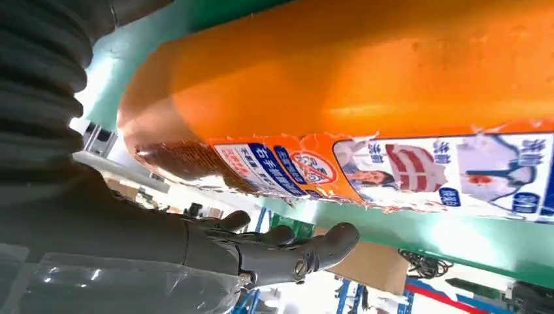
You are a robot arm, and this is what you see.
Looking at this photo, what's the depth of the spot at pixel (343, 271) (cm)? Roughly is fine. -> Its depth is about 72 centimetres.
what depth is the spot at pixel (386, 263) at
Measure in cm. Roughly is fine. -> Estimated at 68 centimetres.
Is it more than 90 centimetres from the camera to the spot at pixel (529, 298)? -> no
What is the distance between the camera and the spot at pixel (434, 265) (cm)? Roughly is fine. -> 66 centimetres.
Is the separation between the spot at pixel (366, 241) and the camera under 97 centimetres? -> yes
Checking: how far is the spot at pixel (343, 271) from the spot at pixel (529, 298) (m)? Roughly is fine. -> Close to 0.37 metres.
